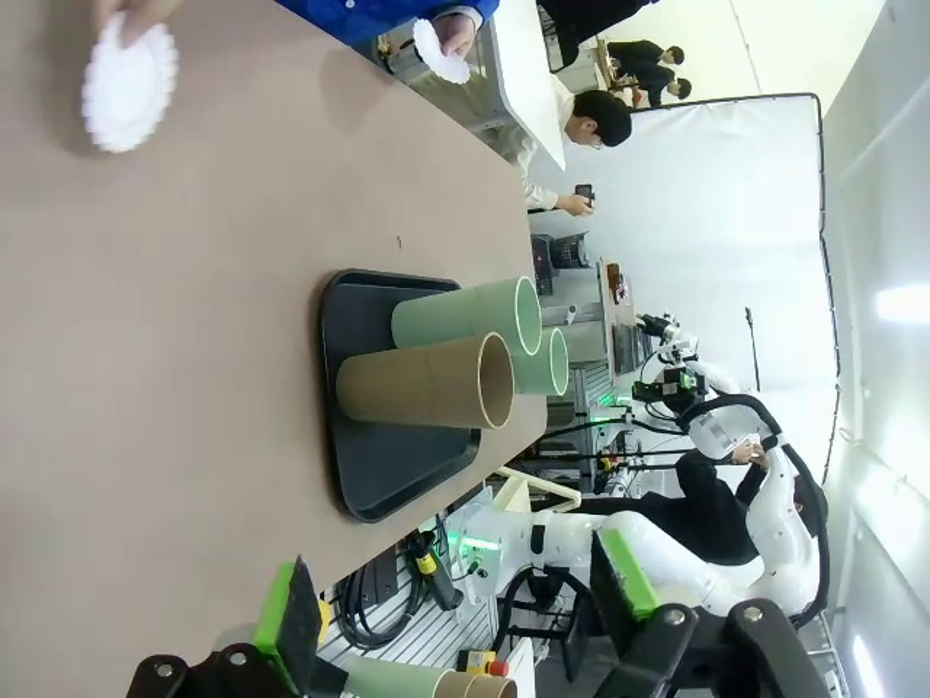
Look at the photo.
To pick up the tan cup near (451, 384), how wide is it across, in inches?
Maybe 2.7 inches.
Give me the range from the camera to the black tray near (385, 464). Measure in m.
0.570 metres or so.
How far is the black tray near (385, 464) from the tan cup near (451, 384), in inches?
Straight line: 7.1 inches.
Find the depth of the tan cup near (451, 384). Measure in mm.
Looks like 439 millimetres.
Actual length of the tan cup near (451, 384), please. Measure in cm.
Roughly 16.7 centimetres at its longest.
